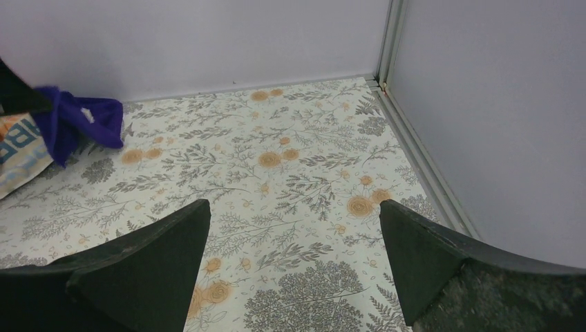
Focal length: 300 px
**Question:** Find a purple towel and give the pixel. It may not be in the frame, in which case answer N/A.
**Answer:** [76, 121]

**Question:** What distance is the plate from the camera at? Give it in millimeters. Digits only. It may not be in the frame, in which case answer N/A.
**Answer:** N/A

